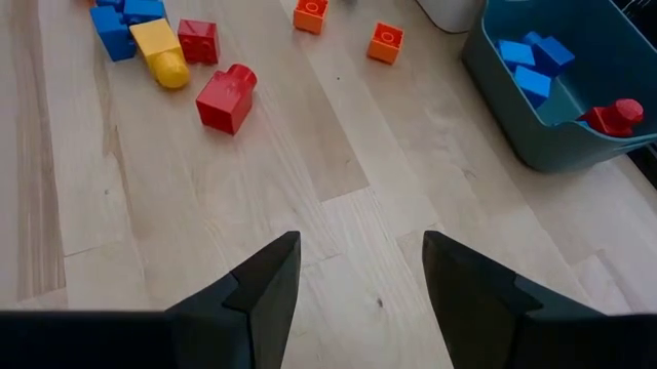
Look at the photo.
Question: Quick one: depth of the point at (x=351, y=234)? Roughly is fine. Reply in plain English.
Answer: Judging by eye, the point at (x=351, y=234) is 0.27 metres from the camera.

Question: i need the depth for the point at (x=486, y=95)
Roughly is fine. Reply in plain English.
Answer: The z-distance from the camera to the point at (x=486, y=95) is 0.36 metres.

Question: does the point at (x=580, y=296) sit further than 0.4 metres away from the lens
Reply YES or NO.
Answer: NO.

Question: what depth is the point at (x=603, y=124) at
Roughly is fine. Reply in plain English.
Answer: The point at (x=603, y=124) has a depth from the camera of 0.32 metres.

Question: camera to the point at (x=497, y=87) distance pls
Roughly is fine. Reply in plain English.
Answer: The point at (x=497, y=87) sits 0.33 metres from the camera.

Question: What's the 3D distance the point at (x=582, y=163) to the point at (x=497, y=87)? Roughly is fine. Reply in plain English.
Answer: The point at (x=497, y=87) lies at a distance from the point at (x=582, y=163) of about 0.11 metres.

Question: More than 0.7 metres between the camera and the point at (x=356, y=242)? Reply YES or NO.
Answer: NO.

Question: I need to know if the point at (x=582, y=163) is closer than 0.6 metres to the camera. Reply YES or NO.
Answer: YES.

